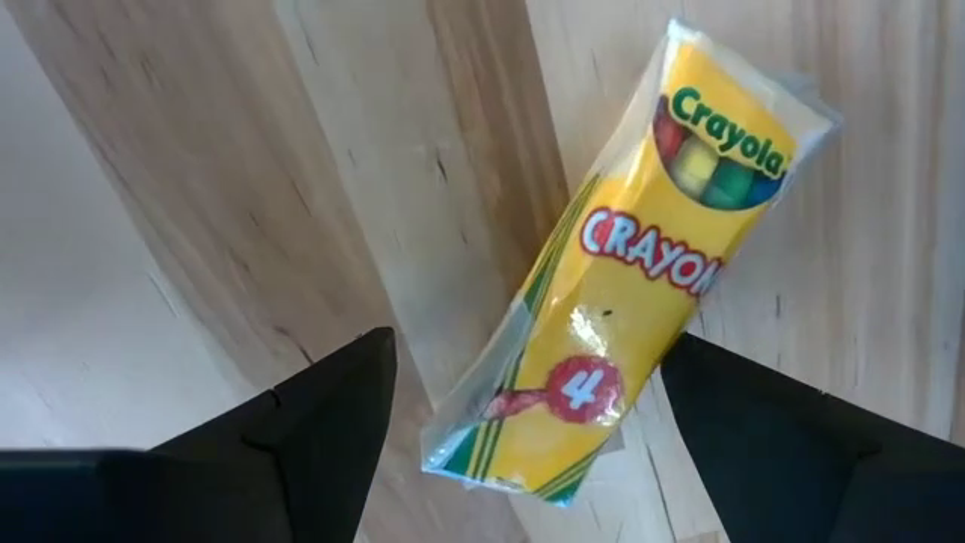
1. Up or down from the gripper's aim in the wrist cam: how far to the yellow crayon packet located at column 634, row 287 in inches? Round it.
up 1
